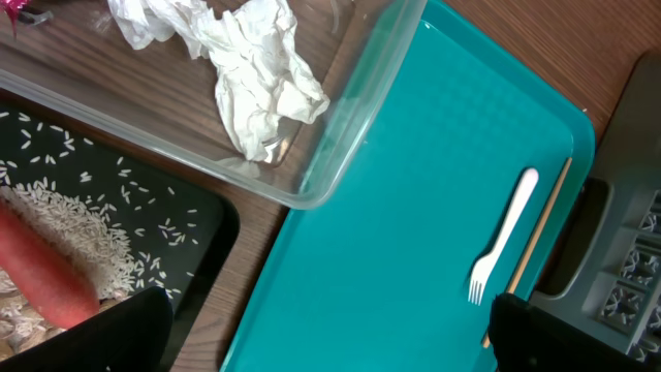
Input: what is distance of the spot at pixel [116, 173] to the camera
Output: 9.6 inches
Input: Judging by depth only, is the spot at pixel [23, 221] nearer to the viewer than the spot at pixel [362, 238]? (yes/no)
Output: Yes
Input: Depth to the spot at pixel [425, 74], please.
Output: 12.4 inches
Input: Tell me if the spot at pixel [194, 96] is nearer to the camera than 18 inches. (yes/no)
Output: Yes
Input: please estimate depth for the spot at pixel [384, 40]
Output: 8.1 inches
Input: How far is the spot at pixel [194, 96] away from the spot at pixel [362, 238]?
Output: 7.4 inches
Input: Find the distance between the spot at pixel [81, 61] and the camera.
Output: 9.0 inches
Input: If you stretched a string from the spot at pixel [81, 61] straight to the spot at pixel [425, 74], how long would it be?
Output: 10.8 inches
